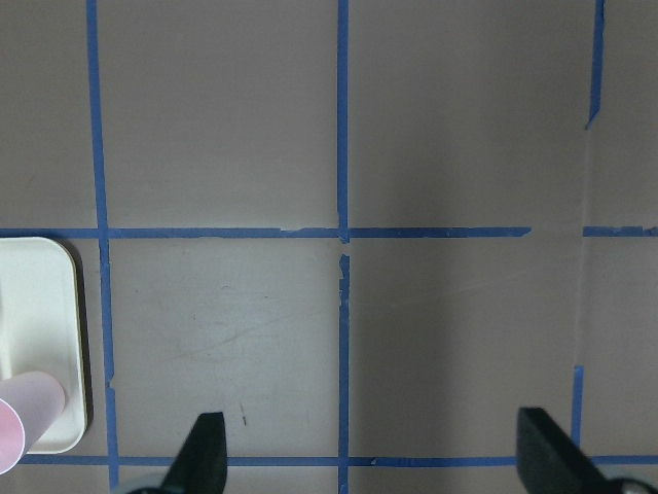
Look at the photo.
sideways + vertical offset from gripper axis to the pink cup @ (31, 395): left 0.292 m, down 0.109 m
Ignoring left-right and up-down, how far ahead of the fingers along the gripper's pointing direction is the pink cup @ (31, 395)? 0.265 m
